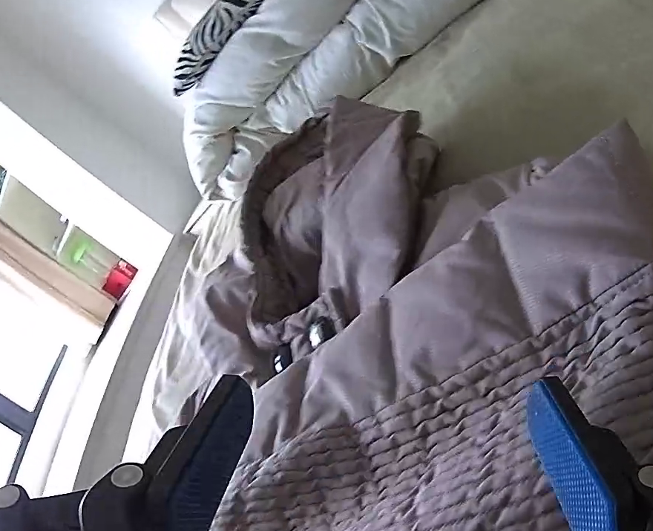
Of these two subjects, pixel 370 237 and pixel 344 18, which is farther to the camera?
pixel 344 18

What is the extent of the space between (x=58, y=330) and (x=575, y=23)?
99.55 inches

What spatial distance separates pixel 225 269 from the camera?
438 mm

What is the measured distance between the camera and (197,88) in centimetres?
86.1

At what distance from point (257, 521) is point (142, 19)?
6.526ft

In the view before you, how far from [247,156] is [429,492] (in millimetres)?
811

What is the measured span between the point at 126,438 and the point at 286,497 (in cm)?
132.9

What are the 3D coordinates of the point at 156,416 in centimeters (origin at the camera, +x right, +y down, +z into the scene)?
(-23.4, 19.9, 57.5)

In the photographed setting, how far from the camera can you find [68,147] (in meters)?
1.751

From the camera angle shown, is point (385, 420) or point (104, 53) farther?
point (104, 53)

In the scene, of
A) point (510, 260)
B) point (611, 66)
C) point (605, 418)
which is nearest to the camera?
point (605, 418)

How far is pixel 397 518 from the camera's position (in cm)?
16.5

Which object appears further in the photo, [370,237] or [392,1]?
[392,1]

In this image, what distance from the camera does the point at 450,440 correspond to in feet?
0.568

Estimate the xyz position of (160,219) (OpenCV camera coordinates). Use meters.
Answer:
(-0.731, -0.199, 1.946)

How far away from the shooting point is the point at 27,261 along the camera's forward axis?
2.072 metres

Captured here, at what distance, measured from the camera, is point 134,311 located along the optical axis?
1.662 meters

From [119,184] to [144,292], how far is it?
1.744ft

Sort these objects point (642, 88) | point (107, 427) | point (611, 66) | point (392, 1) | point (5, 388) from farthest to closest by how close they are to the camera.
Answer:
point (5, 388) → point (107, 427) → point (392, 1) → point (611, 66) → point (642, 88)

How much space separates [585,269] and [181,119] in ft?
6.786

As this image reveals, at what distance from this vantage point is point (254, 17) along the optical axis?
74.9cm

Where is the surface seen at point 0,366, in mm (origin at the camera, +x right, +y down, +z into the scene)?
(-1725, 506, 1948)

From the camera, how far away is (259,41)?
2.471 feet
